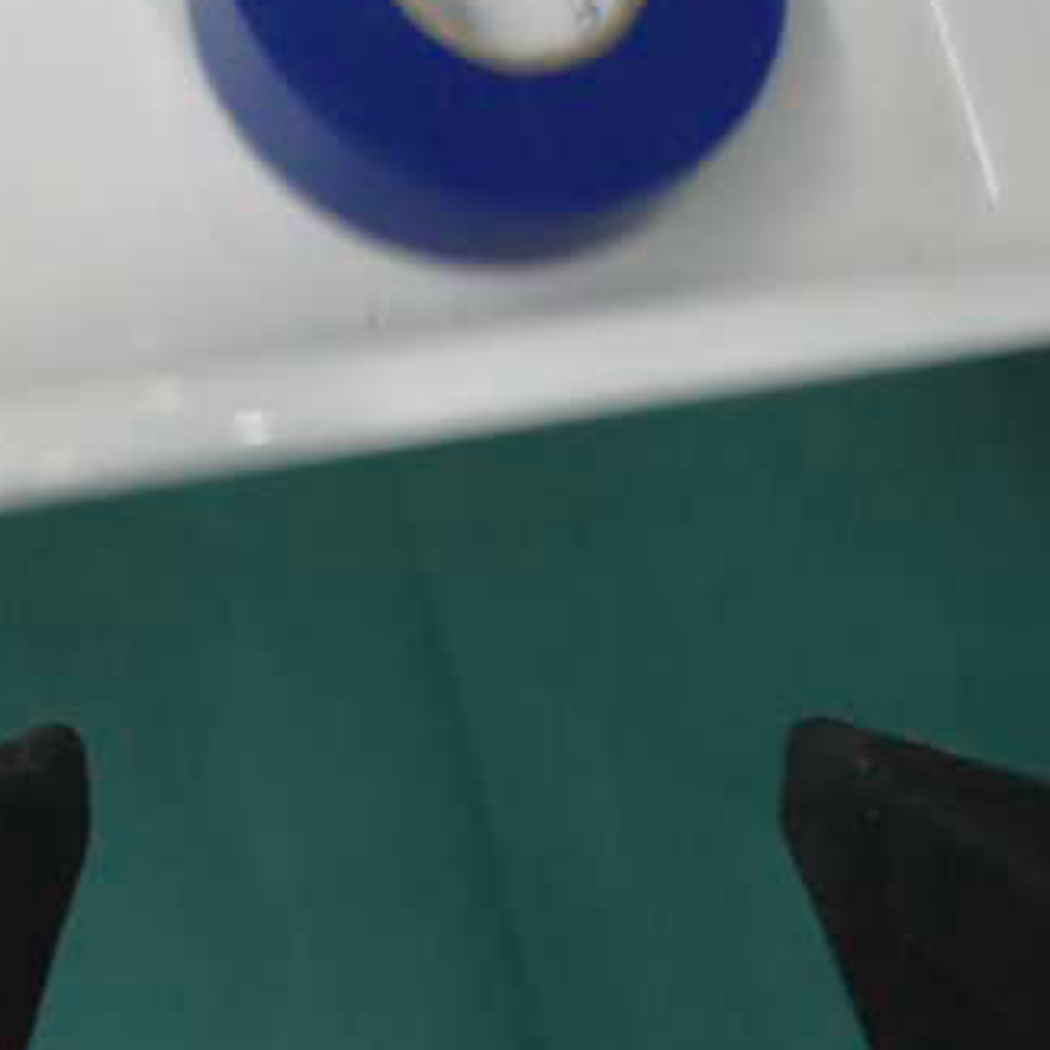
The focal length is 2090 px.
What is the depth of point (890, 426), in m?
0.28
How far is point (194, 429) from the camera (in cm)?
21.8
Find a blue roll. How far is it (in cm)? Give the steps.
Pixel: (491, 49)
Endpoints: (210, 80), (764, 80)
Size in pixels = 764 - 210 = 554 px
Actual size ≈ 7.0 cm
Depth = focal length × actual size / size in pixels = 2090 × 7.0 / 554 = 26.4 cm
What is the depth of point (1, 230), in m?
0.26
